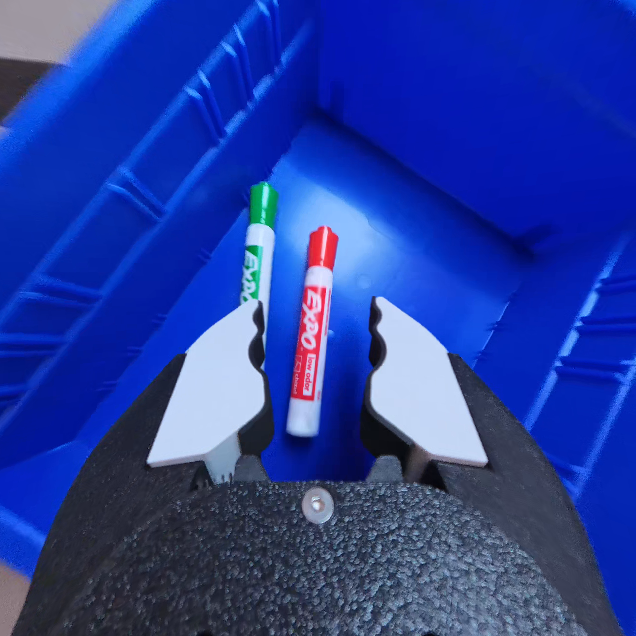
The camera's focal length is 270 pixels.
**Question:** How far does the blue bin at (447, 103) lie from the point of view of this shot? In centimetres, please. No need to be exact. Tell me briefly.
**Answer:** 14 cm, roughly.

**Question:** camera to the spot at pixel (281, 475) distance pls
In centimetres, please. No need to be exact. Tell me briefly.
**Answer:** Maybe 16 cm.

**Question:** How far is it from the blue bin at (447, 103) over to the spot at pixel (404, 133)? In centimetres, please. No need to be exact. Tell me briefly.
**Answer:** About 3 cm, straight-line.

